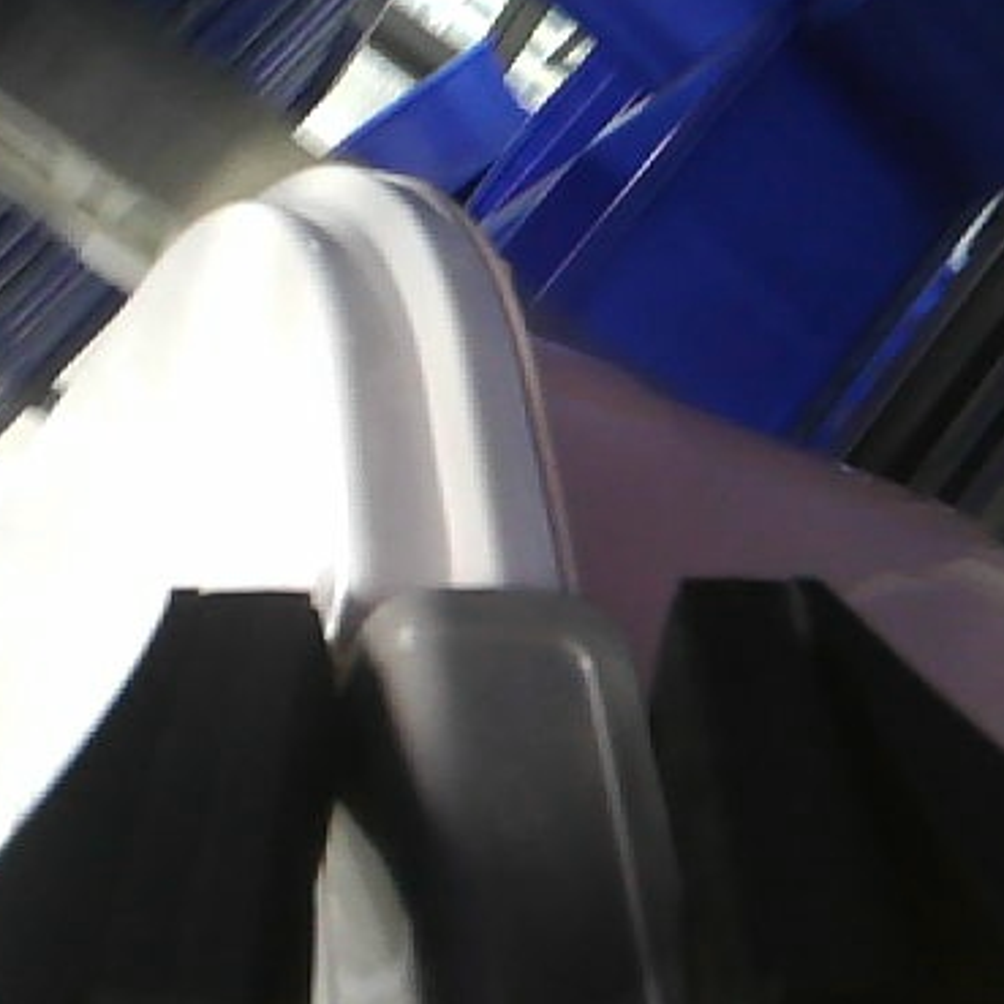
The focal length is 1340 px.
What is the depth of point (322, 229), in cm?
17.1
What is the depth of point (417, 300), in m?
0.16
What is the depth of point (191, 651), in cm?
10.0
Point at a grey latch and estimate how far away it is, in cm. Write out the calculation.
Pixel: (496, 793)
Edges: (347, 806), (662, 796)
Size in the image = sqrt((662 - 347)^2 + (806 - 796)^2) = 315 px
Actual size ≈ 2.5 cm
Depth = focal length * actual size / size in the image = 1340 * 2.5 / 315 = 10.6 cm
